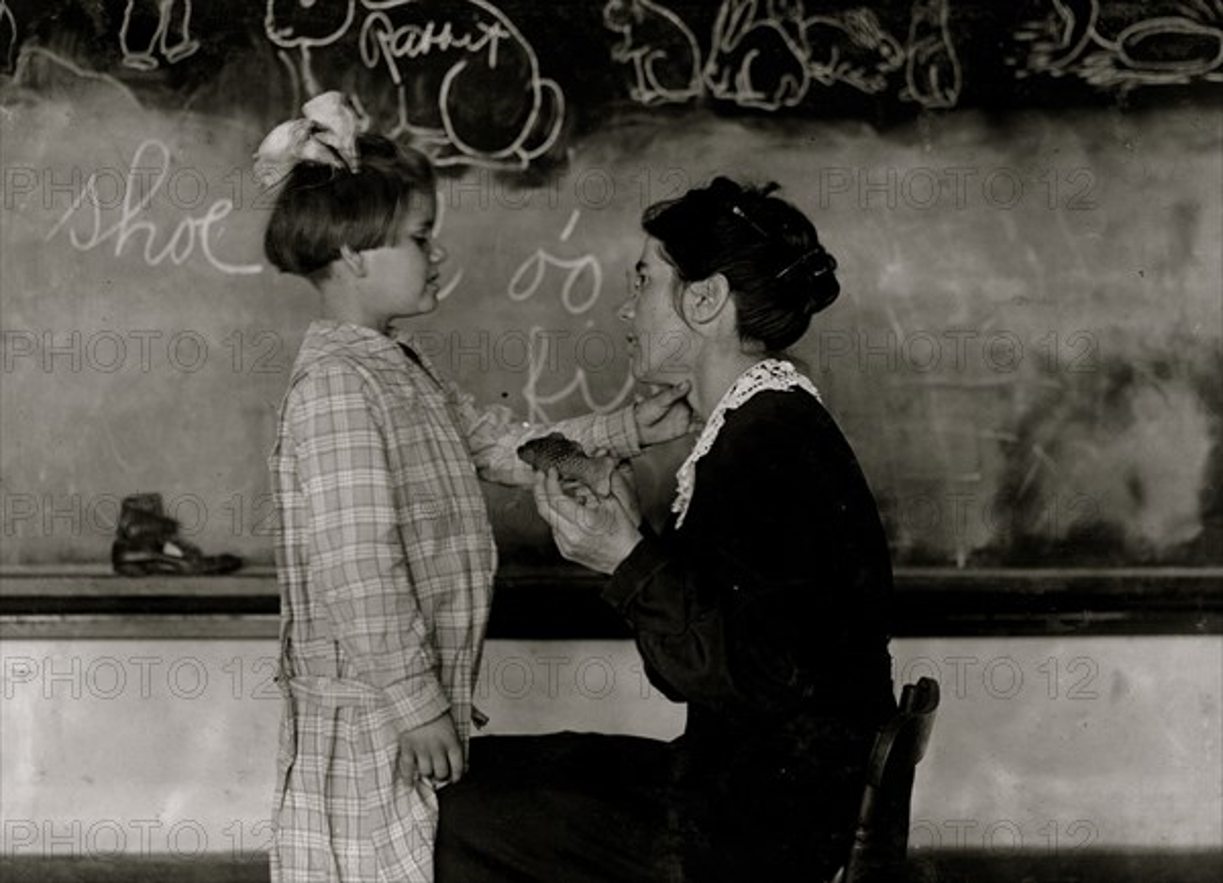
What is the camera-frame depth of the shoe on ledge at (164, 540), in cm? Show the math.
Edge pixels: (110, 560), (243, 560)
Physical span across the view ≈ 32.7 cm
Span in the image = 243 − 110 = 133 px
Focal length ≈ 1590 px
Depth = focal length × physical span / span in the image = 1590 × 32.7 / 133 = 390.9 cm
